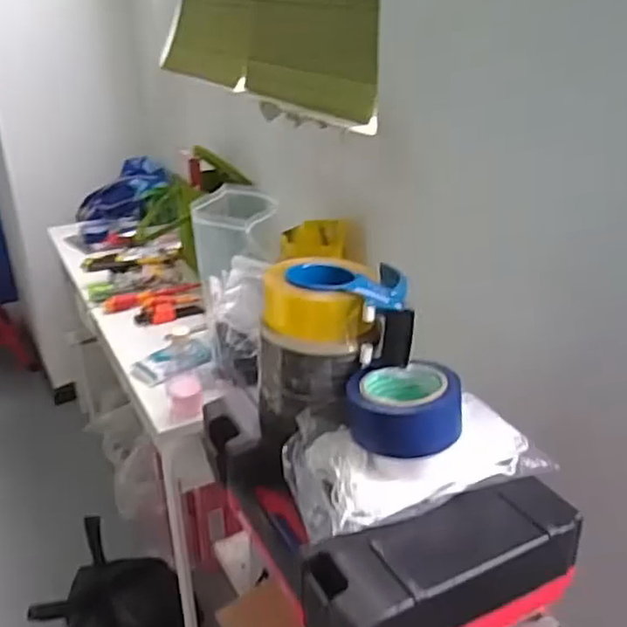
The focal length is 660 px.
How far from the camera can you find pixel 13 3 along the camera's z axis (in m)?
1.916

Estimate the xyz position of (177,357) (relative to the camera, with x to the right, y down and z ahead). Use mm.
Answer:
(-264, 86, 1283)

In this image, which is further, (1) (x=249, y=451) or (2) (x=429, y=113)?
(2) (x=429, y=113)

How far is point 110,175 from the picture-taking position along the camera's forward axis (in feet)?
7.175

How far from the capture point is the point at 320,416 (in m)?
0.697

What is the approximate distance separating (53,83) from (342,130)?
125.0cm

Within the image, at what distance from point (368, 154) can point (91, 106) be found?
4.262 ft

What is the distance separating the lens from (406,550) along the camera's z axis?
60.4cm

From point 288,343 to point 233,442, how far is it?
131mm

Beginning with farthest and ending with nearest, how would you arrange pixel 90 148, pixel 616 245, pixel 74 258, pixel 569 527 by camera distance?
pixel 90 148 > pixel 74 258 > pixel 616 245 > pixel 569 527

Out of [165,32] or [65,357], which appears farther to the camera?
[65,357]

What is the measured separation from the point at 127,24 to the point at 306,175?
1066mm

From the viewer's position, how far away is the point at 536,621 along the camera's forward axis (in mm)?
766

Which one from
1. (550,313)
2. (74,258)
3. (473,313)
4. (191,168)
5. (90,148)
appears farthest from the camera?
(90,148)

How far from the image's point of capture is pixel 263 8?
1.464 metres

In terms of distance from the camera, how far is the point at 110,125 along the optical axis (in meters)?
2.134

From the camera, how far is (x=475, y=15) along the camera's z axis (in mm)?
945

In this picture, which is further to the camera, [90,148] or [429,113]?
[90,148]

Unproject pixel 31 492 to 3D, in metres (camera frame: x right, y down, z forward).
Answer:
(-0.832, 0.528, 1.949)

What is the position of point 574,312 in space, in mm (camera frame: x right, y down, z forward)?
(352, -2, 890)

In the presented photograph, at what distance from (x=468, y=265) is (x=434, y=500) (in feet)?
1.577

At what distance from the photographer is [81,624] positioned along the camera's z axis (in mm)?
1570

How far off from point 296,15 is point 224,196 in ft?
1.548
